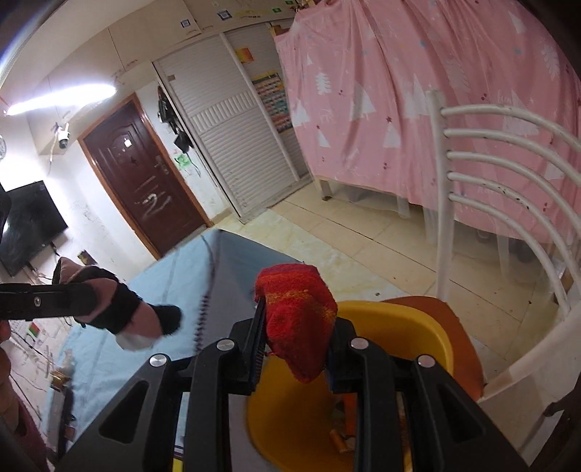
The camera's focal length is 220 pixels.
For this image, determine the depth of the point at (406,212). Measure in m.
1.127m
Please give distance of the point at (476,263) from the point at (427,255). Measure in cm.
29.2cm
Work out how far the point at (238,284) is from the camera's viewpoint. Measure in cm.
35.2cm
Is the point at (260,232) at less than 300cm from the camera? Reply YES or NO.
YES
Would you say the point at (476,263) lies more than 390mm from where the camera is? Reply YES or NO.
YES
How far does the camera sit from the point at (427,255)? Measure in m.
1.040m
